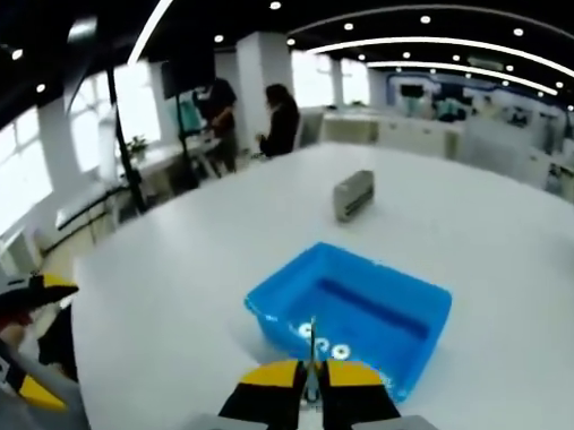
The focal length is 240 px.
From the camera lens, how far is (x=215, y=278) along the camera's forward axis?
33.8cm

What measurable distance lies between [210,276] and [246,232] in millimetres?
127

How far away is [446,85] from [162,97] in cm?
547.4

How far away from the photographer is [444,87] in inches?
147.49

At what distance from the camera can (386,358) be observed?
7.34 inches

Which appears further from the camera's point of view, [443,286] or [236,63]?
[236,63]

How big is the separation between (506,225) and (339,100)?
19.379ft

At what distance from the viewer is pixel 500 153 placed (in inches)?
37.10

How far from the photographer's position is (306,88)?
4806 mm

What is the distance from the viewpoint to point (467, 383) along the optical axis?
0.135 m

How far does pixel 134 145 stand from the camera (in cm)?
242.8

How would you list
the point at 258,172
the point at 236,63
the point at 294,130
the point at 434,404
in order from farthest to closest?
the point at 236,63 → the point at 294,130 → the point at 258,172 → the point at 434,404

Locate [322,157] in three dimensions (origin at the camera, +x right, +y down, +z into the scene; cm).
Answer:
(13.2, -22.3, 90.9)

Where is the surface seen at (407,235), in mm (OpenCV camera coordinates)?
(202, 32, 370)

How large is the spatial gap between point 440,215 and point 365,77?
649.2 centimetres

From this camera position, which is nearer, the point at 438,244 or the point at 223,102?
the point at 438,244

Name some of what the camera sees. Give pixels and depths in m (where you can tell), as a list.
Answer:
- blue rectangular plastic container (399, 311): 0.227 m
- thin metal tweezers (313, 353)

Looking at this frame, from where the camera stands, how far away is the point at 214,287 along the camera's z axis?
0.321 metres
